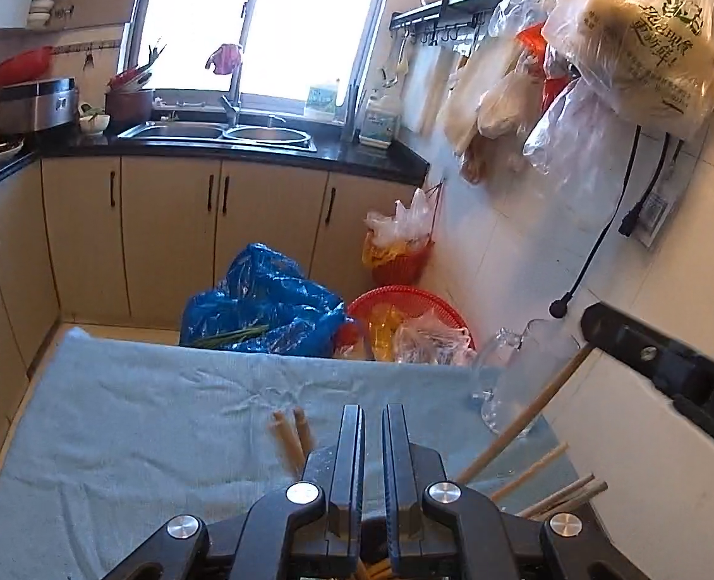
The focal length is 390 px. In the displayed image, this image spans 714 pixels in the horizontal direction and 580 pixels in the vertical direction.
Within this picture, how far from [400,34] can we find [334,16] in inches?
13.44

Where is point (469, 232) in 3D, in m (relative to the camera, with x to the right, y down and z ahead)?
(0.304, -0.159, 1.024)

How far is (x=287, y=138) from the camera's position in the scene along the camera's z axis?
1429 mm

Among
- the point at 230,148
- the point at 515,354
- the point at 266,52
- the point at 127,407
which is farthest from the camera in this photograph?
the point at 266,52

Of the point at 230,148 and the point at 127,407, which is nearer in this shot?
the point at 127,407

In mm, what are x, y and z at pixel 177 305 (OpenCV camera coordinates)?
(-710, 53, 1420)

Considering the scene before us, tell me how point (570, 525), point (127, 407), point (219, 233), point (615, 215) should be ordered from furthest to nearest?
1. point (219, 233)
2. point (615, 215)
3. point (127, 407)
4. point (570, 525)

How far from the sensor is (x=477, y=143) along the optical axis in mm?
901

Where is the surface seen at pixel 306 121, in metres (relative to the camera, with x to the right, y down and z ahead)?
(-0.235, -0.774, 1.660)

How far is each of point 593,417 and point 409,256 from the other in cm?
77.0

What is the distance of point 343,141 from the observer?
1613 mm

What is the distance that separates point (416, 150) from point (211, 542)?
59.57 inches

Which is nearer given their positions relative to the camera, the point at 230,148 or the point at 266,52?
the point at 230,148

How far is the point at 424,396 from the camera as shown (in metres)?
0.508

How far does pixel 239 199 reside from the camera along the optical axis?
4.148ft

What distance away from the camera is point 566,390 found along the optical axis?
24.67 inches

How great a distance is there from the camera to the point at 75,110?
1.166 m

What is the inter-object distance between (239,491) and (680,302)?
2.019 ft

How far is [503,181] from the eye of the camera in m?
0.881

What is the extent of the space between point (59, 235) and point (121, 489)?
1320mm

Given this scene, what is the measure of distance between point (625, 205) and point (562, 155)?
13.4cm

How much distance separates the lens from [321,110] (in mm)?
1670
